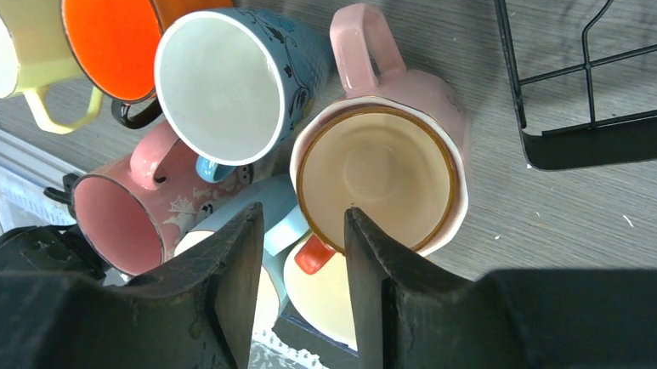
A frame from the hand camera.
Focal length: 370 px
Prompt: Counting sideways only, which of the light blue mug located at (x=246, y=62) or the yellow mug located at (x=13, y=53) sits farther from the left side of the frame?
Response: The light blue mug

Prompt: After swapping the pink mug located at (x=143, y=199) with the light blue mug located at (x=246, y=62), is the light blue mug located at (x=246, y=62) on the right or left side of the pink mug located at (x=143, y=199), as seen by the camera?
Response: Left

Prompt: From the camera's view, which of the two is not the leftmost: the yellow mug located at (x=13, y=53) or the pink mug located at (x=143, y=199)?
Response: The pink mug

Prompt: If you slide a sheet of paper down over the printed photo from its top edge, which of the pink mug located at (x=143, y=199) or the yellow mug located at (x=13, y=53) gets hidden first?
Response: The yellow mug

